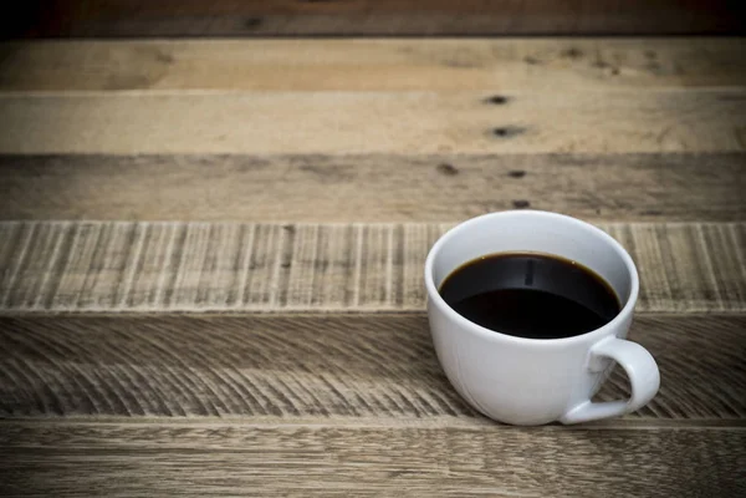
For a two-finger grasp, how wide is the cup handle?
0.032 metres.
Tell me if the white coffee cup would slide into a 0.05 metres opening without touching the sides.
No.
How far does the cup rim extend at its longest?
0.092 metres.
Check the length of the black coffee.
0.083 metres.
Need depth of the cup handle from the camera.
0.536 metres.
